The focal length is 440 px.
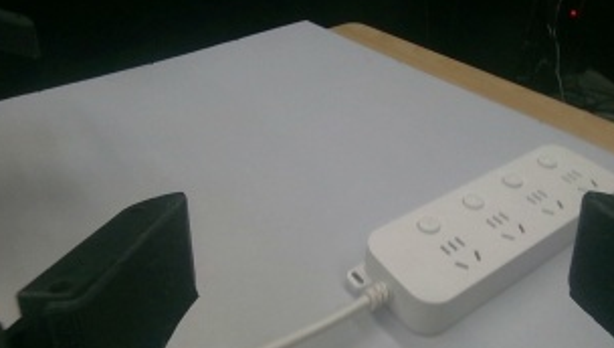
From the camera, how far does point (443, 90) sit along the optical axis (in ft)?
1.637

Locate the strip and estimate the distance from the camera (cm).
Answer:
(495, 235), 27.3 cm

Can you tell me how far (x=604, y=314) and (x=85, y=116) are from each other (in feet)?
1.605

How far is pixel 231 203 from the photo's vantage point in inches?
13.99

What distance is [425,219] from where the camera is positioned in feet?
0.932

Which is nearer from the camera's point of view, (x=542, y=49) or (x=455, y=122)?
(x=455, y=122)

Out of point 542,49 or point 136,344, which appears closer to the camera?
point 136,344

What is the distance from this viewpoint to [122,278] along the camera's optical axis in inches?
2.56

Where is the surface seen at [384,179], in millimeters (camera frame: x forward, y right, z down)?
(373, 67, 4)

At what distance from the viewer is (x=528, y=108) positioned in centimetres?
48.9

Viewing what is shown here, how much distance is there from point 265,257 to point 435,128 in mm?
228

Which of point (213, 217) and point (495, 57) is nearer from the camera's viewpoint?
point (213, 217)

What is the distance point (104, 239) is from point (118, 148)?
37.8 centimetres

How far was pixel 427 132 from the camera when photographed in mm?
431

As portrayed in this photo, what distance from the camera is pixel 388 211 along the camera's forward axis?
0.341 meters

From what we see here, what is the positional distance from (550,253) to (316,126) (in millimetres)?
245

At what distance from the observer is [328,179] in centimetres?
37.6

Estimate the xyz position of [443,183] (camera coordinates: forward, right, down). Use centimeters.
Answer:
(36.7, 11.6, 0.8)
